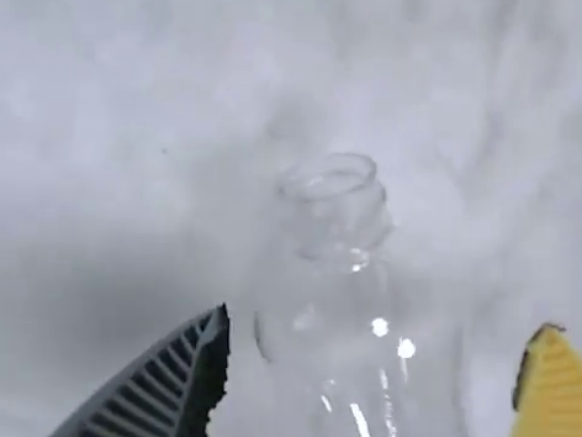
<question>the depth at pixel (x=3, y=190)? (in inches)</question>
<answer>about 4.8 in</answer>
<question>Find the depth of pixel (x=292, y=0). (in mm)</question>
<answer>about 110 mm</answer>
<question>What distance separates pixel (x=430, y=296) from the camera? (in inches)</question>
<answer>about 5.6 in</answer>
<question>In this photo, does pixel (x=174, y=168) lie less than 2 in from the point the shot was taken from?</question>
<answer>no</answer>
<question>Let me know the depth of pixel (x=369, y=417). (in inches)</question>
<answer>about 5.8 in</answer>
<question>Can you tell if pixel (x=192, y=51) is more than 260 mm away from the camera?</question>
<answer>no</answer>
